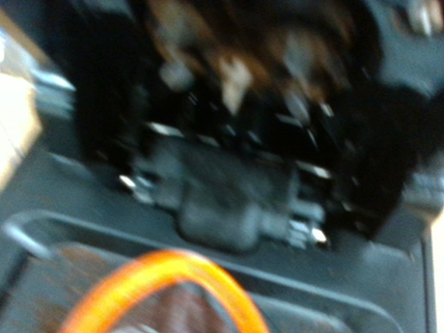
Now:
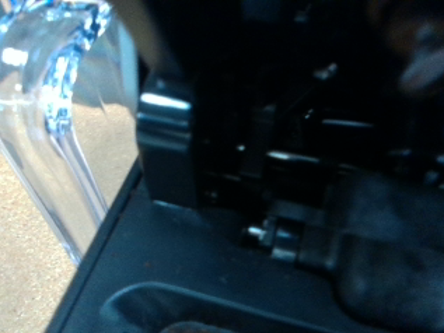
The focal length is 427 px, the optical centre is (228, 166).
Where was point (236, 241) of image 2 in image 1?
[110, 186]
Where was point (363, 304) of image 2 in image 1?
[191, 230]
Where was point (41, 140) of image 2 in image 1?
out of view
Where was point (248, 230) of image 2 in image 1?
[122, 179]
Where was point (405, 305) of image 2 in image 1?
[217, 231]
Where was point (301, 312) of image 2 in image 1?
[149, 234]
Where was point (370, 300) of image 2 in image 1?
[195, 227]
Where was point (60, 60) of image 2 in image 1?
out of view
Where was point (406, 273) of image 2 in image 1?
[219, 209]
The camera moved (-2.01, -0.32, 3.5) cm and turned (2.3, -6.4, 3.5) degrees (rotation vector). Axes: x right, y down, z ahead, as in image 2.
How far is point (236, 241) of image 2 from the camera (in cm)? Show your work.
Match in image 1: (110, 186)
Lens distortion: small
Corrected for the turn = (110, 186) rotated by (-2.3, 6.4, -3.5) degrees = (162, 208)
Parallax in x = 162 - 236 = -74 px
Pixels from centre = 162 - 228 = -66 px
Depth = (focal length * move right - pixels from centre * move ahead) / parallax = (427 * (-2.01) - (-66) * 3.5) / (-74) = (-858.27 - (-231)) / (-74) = -627.27 / (-74) = 8.5 cm
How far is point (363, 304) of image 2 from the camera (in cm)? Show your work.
Match in image 1: (191, 230)
Lens distortion: small
Corrected for the turn = (191, 230) rotated by (-2.3, 6.4, -3.5) degrees = (243, 248)
Parallax in x = 243 - 363 = -120 px
Pixels from centre = 243 - 228 = 15 px
Depth = (focal length * move right - pixels from centre * move ahead) / parallax = (427 * (-2.01) - 15 * 3.5) / (-120) = (-858.27 - 52.5) / (-120) = -910.77 / (-120) = 7.6 cm
